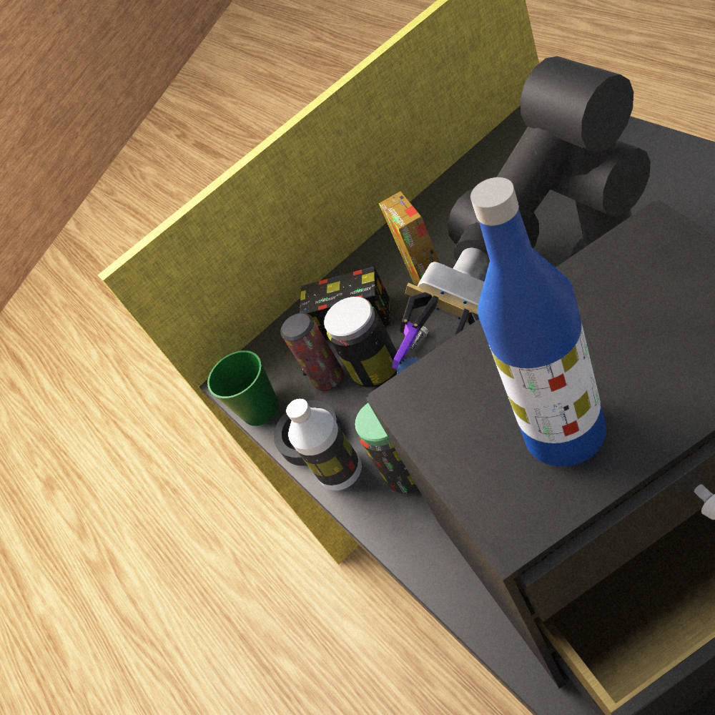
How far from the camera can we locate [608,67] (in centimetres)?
271.0

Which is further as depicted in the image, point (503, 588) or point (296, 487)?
point (296, 487)

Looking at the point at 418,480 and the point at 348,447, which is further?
the point at 348,447

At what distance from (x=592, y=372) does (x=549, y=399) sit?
0.051 metres

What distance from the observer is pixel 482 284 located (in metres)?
1.168

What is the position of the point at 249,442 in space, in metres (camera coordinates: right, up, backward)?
(-0.201, -0.158, -1.563)

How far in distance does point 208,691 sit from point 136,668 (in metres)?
0.208

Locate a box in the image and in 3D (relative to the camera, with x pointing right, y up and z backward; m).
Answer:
(409, 235), at (0.076, 0.180, -1.235)

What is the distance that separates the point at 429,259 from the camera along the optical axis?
50.34 inches

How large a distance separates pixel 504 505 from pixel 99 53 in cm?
316.3

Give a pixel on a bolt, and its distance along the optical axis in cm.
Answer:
(420,334), 130.8 cm

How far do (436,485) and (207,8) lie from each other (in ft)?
11.985

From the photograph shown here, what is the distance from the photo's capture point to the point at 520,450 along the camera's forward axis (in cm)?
79.5

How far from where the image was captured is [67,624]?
207.9cm

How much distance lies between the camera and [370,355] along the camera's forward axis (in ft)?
4.040

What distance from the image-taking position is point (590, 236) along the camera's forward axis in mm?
1191

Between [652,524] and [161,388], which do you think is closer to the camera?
[652,524]

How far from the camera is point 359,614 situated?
1821 millimetres

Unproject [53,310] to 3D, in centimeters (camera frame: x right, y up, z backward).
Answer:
(-107.2, 16.5, -295.3)
